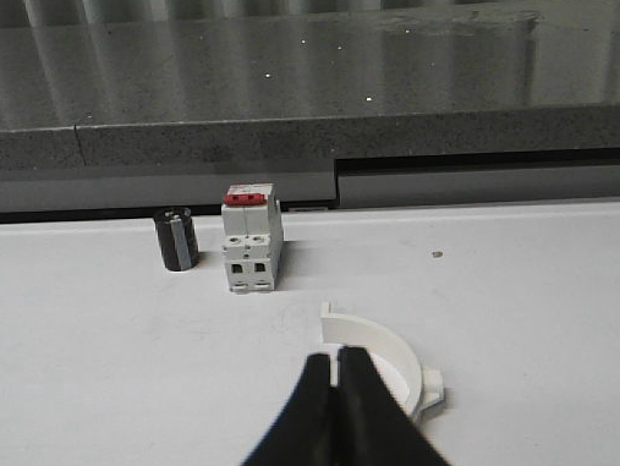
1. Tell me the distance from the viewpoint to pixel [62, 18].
approx. 1.078 m
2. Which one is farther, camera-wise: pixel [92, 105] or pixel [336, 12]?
pixel [336, 12]
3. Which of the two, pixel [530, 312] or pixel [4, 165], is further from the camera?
pixel [4, 165]
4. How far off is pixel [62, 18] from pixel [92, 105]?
approx. 0.579 m
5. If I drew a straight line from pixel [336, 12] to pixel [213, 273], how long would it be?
approx. 0.647 m
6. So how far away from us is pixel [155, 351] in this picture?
approx. 0.414 m
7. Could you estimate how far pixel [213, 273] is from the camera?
approx. 0.497 m
